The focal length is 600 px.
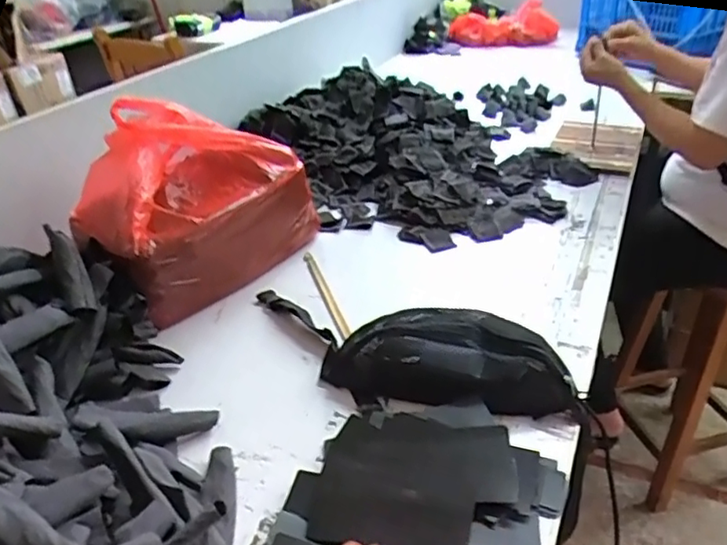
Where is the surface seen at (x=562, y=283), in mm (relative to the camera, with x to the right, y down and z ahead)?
(306, 18, 918)

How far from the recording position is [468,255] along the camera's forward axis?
1.03 metres

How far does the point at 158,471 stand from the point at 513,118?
124.2cm

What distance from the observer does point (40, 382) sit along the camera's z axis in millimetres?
635

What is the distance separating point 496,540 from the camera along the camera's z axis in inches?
21.92

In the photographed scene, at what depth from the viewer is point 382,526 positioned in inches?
22.08

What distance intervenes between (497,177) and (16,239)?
2.896 feet

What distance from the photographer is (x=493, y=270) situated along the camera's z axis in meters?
1.00

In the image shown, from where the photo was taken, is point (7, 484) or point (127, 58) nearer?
point (7, 484)

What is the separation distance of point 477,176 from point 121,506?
896 mm

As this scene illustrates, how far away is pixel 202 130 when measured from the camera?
35.05 inches

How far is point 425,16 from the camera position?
2016 millimetres

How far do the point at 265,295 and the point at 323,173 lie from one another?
0.41m

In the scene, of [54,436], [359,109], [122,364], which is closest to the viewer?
[54,436]

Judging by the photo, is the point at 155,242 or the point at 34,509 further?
the point at 155,242

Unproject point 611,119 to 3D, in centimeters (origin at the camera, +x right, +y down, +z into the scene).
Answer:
(65.6, -40.3, 157.5)

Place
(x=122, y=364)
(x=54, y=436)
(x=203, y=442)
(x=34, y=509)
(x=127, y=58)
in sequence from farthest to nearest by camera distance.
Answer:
(x=127, y=58)
(x=122, y=364)
(x=203, y=442)
(x=54, y=436)
(x=34, y=509)

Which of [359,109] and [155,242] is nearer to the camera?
[155,242]

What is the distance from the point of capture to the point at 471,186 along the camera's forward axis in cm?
113.8

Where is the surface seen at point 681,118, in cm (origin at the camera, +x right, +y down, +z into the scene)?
(51.1, -24.8, 96.0)

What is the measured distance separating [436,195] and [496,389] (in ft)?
1.63

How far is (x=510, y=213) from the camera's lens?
1.09m

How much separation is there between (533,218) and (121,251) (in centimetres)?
69.8
